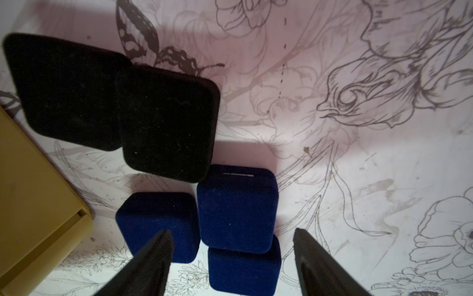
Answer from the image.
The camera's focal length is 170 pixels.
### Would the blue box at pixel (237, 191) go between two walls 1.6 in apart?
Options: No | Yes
No

